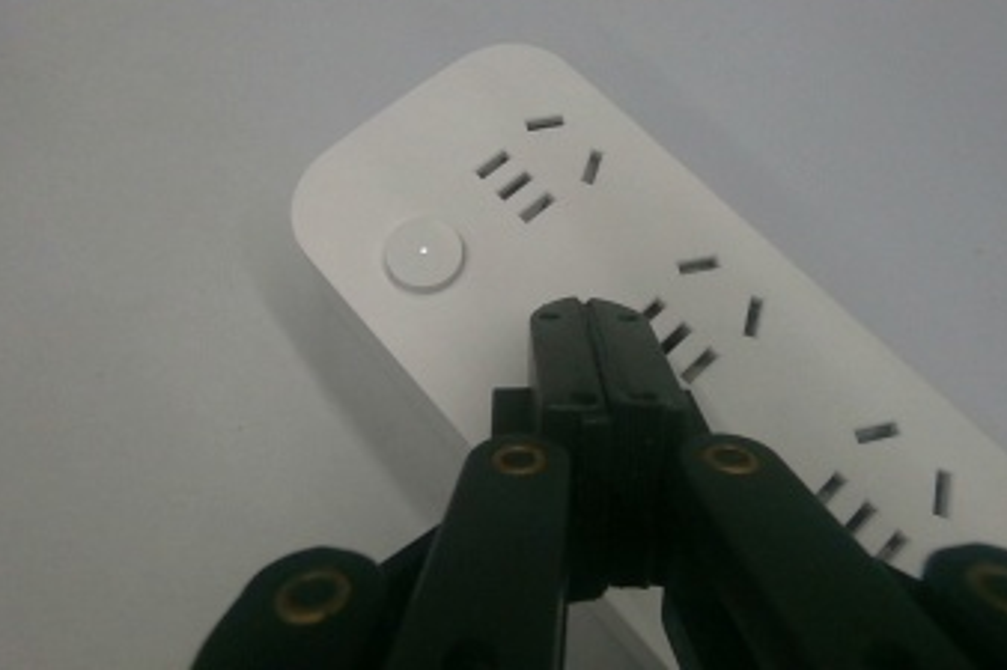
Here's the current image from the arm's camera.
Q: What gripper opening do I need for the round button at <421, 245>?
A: Best guess: 14 mm.
